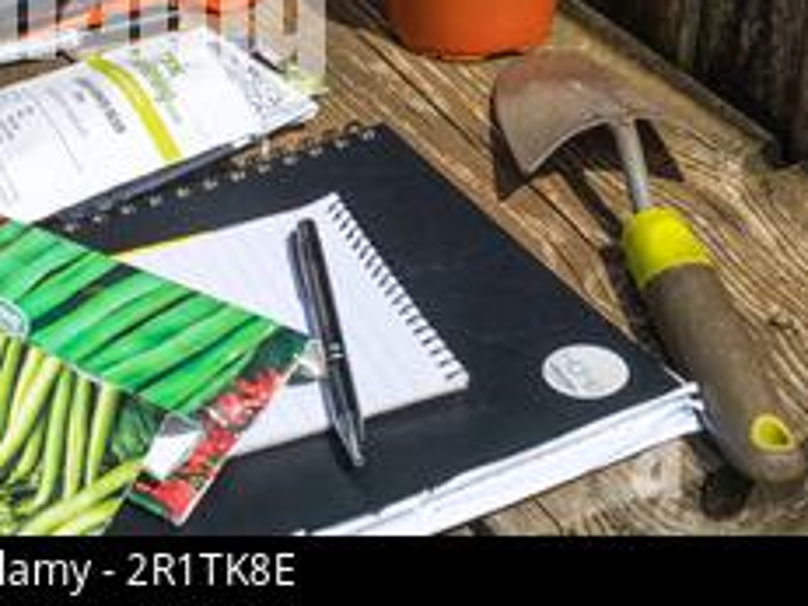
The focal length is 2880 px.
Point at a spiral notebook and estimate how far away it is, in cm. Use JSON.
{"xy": [417, 446], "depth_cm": 91.7}
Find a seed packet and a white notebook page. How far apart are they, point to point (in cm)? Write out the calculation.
Seed packet: pixel (57, 141), depth ≈ 106.2 cm
White notebook page: pixel (362, 313), depth ≈ 97.3 cm
Difference across the image ≈ 11.9 cm
Depth difference = 106.2 − 97.3 = 8.9 cm
Distance = √(difference across the image² + depth difference²) = √(11.9² + 8.9²) = 14.9 cm
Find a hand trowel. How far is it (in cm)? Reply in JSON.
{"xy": [659, 257], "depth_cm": 97.4}
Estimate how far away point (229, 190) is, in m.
1.052
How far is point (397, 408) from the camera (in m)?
0.929
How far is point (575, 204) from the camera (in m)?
1.041
